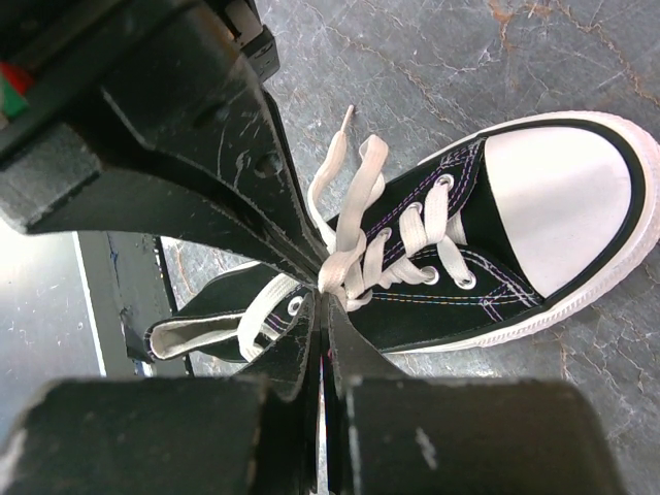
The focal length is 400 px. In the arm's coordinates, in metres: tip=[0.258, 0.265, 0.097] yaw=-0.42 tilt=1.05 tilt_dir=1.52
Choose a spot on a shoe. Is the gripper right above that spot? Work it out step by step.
Shoe: pixel (512, 227)
Spot straight below the gripper: (367, 299)
Error right in the image ≈ 0.060 m
Error up in the image ≈ 0.029 m
Image right, in the arm's axes = (cos(yaw), sin(yaw)) = (cos(-0.42), sin(-0.42)) = (0.913, -0.408)
Image up, in the arm's axes = (-sin(yaw), cos(yaw)) = (0.408, 0.913)
Move = error right * image right + error up * image up = 0.060 * (0.913, -0.408) + 0.029 * (0.408, 0.913) = (0.067, 0.002) m
Goal = tip + move = (0.258, 0.265) + (0.067, 0.002) = (0.325, 0.267) m
Distance to move = sqrt(0.067^2 + 0.002^2) = 0.067 m
Lined up (within 0.02 m)? 0.067 >= 0.02, so no
